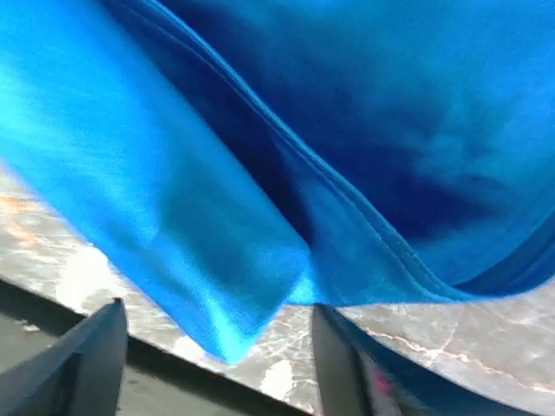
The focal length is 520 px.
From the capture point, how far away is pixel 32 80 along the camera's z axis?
0.369ft

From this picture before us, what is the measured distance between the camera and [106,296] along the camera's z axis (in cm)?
20.1

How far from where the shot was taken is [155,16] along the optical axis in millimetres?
122

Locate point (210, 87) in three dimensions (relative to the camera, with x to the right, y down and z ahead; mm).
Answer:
(-18, -31, 136)

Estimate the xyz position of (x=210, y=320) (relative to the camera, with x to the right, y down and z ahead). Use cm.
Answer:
(-2.0, 3.3, 15.0)

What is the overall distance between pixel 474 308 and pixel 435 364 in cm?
3.9

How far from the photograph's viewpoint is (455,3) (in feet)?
0.429

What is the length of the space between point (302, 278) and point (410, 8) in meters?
0.084

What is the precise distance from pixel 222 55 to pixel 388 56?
4.3cm

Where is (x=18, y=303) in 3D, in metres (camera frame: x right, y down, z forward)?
(-0.109, 0.040, 0.208)

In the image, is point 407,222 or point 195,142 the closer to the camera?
point 195,142

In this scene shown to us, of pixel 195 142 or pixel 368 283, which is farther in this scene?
pixel 368 283

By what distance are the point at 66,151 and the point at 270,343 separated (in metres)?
0.129

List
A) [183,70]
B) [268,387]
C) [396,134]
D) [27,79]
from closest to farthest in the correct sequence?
1. [27,79]
2. [183,70]
3. [396,134]
4. [268,387]

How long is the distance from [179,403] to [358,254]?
0.490 ft

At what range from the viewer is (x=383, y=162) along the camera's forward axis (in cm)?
15.9

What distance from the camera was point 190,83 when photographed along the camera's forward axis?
0.135 meters

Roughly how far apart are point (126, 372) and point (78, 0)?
0.177m

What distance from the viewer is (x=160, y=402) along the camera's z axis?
0.250m

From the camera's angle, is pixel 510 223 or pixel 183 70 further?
pixel 510 223

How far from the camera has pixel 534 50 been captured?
138 millimetres

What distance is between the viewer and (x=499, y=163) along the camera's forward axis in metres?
0.160

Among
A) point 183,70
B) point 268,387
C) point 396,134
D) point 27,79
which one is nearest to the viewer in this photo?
point 27,79
